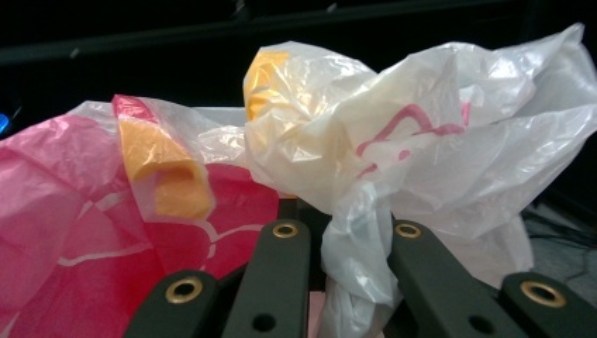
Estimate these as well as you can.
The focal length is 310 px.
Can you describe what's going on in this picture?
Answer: Dark gripper fingers with brass-colored rings reach in from the bottom edge, with crumpled white plastic bunched between them. To the left is shiny pink plastic with white lines and a patch of orange. The background is mostly dark.
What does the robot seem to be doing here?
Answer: Gripping a plastic bag
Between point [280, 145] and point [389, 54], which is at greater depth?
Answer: point [389, 54]
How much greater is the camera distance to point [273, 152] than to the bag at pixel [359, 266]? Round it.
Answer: 3 centimeters
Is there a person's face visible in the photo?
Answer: No, there is no face in view.
